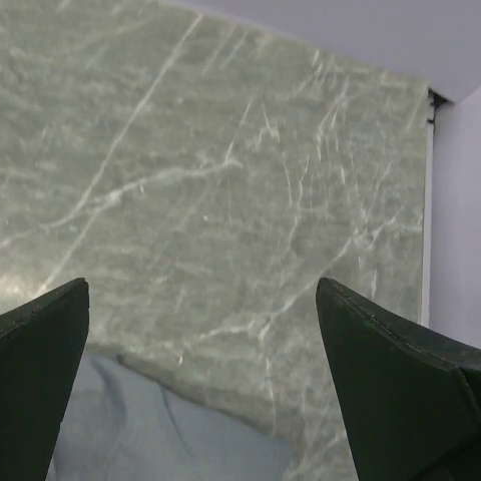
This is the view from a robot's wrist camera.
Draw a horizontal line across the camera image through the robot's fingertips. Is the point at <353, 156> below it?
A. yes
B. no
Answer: B.
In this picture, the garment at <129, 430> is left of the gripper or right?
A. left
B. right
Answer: A.
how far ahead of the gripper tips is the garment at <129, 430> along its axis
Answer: 16 millimeters
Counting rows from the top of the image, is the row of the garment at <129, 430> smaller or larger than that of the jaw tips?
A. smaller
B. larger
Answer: B.
